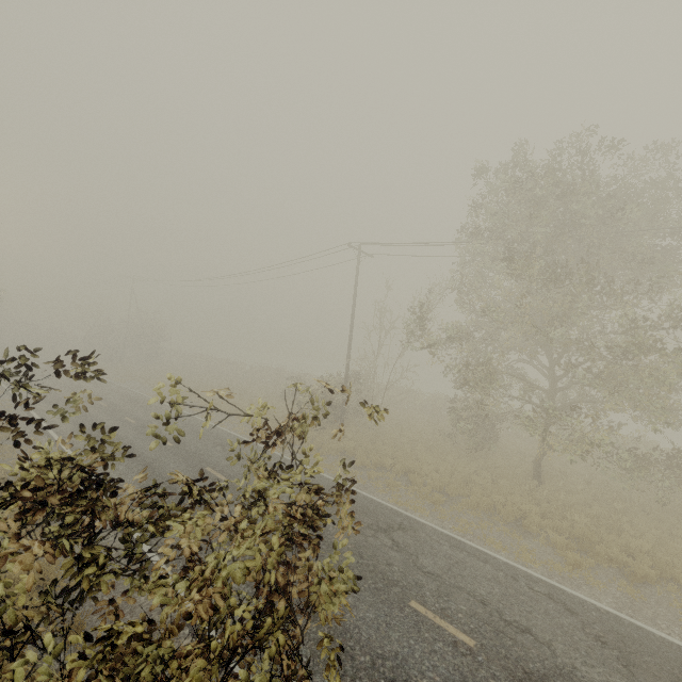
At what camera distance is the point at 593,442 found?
11430 millimetres

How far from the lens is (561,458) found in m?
19.5

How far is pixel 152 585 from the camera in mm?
3924

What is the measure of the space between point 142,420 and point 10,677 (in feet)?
64.3

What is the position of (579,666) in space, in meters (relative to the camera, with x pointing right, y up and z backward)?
(4.70, -6.42, -6.73)

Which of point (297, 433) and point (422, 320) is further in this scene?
point (422, 320)

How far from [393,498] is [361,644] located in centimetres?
660

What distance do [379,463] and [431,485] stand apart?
2866 millimetres

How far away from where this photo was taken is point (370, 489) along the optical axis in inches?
562

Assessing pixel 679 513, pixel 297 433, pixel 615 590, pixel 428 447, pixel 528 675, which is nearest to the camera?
pixel 297 433

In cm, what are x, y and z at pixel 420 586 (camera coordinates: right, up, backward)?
(200, -617, -857)

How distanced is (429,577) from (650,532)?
375 inches

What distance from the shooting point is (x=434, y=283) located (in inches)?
758

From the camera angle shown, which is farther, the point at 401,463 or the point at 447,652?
the point at 401,463

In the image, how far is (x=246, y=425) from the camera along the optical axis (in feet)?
72.4

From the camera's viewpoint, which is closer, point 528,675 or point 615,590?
point 528,675

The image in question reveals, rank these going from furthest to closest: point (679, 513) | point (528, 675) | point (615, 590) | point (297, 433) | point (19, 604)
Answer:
point (679, 513) → point (615, 590) → point (528, 675) → point (297, 433) → point (19, 604)

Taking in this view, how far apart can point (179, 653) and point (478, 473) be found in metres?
16.5

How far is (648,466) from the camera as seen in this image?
13000 millimetres

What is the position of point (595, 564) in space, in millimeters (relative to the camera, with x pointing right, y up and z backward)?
(7686, -6751, -10312)

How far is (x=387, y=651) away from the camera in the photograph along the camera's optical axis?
6.77 m
